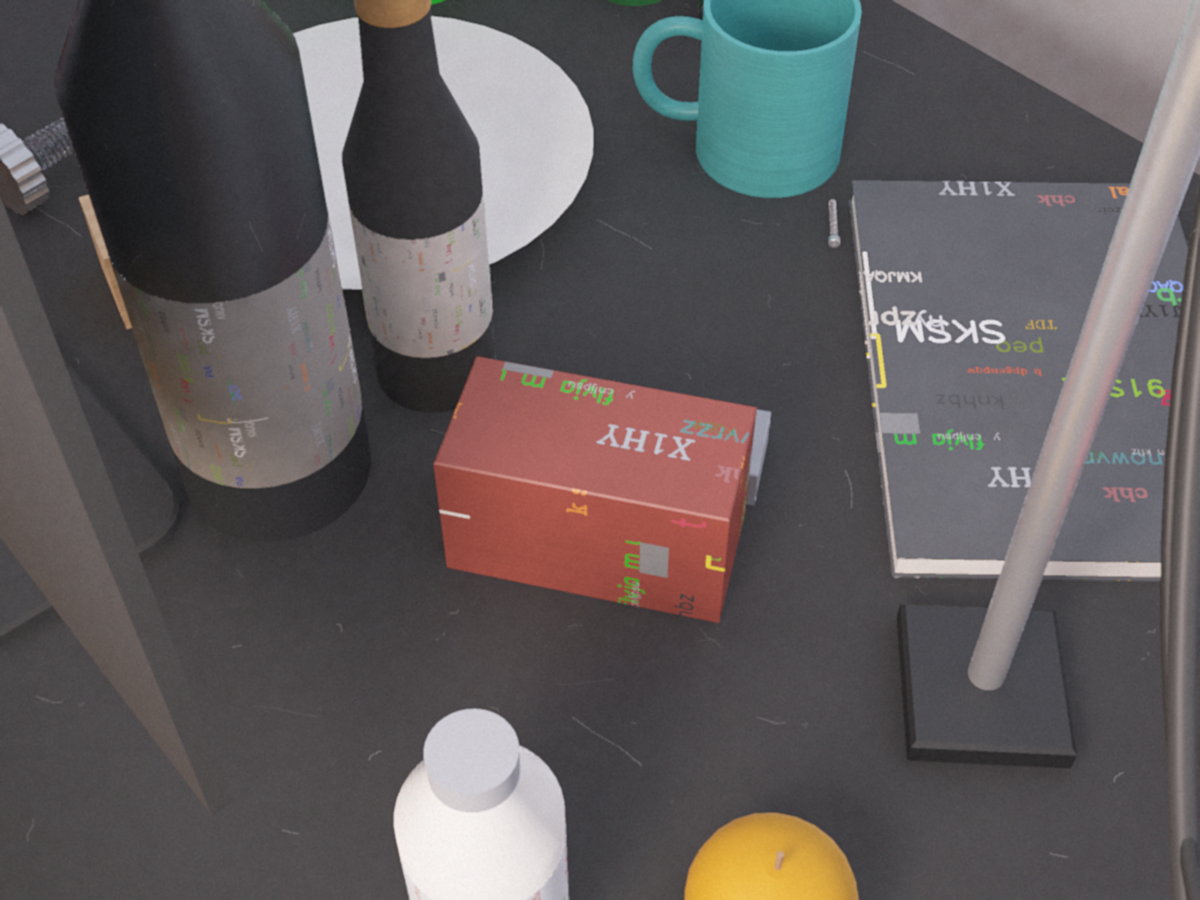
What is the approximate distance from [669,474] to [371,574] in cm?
15.2

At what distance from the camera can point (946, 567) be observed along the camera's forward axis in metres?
0.719

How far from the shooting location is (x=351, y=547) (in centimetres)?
73.3

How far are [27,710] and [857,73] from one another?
0.582m

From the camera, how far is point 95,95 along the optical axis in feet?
1.817

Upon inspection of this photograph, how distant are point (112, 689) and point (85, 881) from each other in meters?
0.087

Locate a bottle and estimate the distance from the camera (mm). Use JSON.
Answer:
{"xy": [481, 817], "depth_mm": 512}

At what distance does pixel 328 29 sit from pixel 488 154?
0.131m

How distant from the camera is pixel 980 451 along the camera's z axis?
0.749 metres

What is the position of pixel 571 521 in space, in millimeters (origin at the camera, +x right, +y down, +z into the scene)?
(-12, 30, 675)

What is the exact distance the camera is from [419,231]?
0.691 m

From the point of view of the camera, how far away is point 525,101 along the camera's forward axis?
2.996 feet

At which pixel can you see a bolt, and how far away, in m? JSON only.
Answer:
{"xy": [833, 225], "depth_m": 0.860}

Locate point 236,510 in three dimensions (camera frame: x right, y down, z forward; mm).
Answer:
(-163, 27, 719)

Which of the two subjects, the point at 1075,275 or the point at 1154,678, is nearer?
the point at 1154,678

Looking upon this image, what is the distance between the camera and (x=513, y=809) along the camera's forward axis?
51.7 cm

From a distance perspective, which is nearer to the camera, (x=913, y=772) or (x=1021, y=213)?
(x=913, y=772)

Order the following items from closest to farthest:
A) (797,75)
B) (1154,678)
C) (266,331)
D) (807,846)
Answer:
(807,846) → (266,331) → (1154,678) → (797,75)

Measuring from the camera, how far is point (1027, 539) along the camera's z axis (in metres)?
0.589
